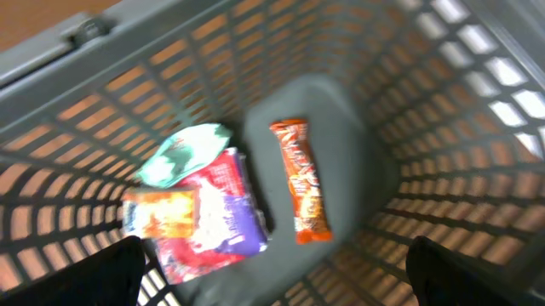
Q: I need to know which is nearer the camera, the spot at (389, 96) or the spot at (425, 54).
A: The spot at (425, 54)
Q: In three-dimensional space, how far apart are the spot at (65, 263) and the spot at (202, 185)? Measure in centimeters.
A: 14.5 cm
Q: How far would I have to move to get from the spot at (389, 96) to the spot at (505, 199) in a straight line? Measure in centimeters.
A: 16.8 cm
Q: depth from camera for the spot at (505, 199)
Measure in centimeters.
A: 24.4 cm
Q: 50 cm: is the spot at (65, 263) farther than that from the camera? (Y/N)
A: N
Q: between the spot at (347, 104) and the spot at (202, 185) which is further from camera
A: The spot at (347, 104)
